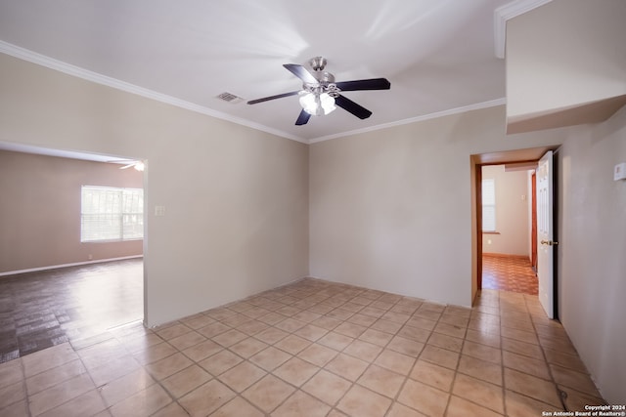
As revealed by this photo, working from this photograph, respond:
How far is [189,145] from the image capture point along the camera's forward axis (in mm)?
3314

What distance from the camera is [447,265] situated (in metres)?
3.63

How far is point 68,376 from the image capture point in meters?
2.12

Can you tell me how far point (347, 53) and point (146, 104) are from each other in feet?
7.81

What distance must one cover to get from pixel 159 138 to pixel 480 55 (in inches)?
138

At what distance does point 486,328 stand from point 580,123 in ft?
7.48

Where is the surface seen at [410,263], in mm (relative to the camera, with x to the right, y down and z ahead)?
(1537, 865, 3941)

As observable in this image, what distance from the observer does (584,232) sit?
2277mm

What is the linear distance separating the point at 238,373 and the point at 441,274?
3.00 metres

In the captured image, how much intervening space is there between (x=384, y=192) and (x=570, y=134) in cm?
223

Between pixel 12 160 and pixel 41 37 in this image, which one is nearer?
pixel 41 37

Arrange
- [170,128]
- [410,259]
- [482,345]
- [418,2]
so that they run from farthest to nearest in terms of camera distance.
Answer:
[410,259], [170,128], [482,345], [418,2]

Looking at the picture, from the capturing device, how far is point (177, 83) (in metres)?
2.77

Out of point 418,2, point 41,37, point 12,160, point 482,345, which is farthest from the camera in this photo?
point 12,160

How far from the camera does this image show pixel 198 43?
2.09 metres

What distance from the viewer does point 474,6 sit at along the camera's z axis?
169cm

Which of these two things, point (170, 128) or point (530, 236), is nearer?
point (170, 128)

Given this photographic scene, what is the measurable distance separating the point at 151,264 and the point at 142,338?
797mm

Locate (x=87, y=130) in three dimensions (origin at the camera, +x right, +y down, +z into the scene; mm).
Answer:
(-2275, -790, 2520)

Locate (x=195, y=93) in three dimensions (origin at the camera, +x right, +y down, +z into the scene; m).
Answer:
(-1.42, -1.39, 3.01)

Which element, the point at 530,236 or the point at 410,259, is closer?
the point at 410,259

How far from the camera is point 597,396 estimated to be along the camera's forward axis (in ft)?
6.01

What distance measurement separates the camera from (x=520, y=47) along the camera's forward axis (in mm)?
1690
